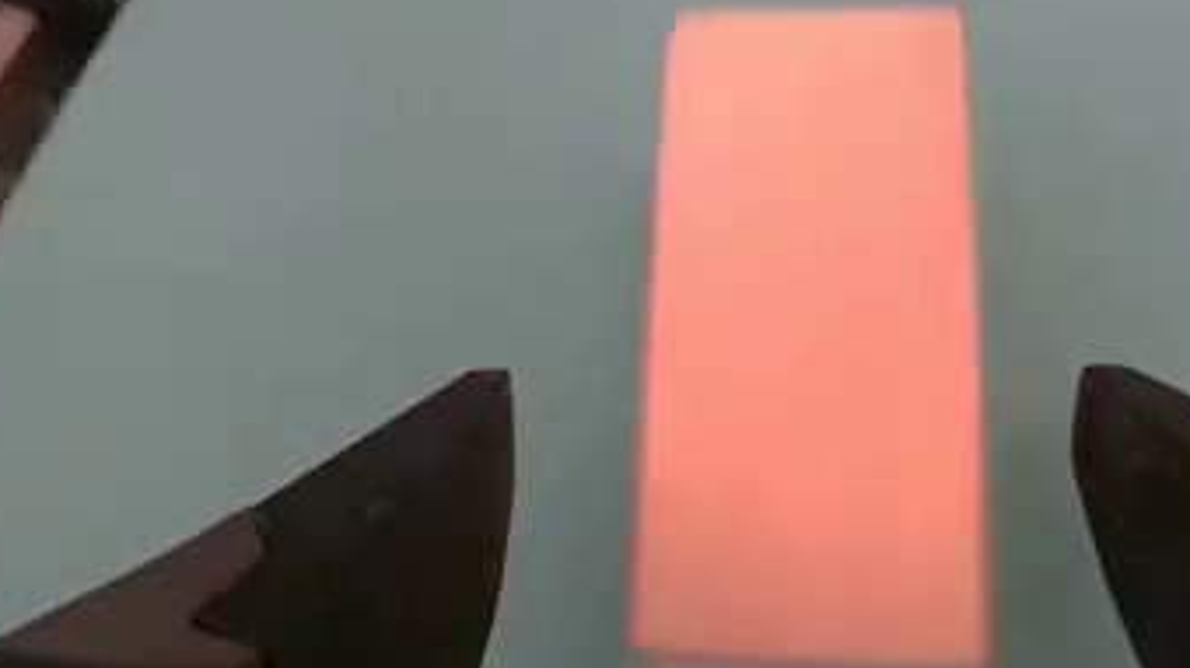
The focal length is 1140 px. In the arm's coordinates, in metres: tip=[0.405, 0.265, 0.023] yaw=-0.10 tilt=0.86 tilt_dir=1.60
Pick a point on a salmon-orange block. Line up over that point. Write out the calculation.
Salmon-orange block: pixel (820, 340)
Where the gripper would land: (789, 412)
Gap right in the picture ≈ 0.004 m
Gap up in the picture ≈ 0.003 m
Picture right, in the arm's axes = (cos(yaw), sin(yaw)) = (cos(-0.10), sin(-0.10)) = (0.995, -0.100)
Picture up, in the arm's axes = (-sin(yaw), cos(yaw)) = (0.100, 0.995)
Move = gap right · picture right + gap up · picture up = 0.004 · (0.995, -0.100) + 0.003 · (0.100, 0.995) = (0.004, 0.003) m
Goal = tip + move = (0.405, 0.265) + (0.004, 0.003) = (0.409, 0.268) m
Distance to move = √(0.004² + 0.003²) = 0.005 m
Lined up to begin with (within 0.02 m)? 0.005 < 0.02, so yes
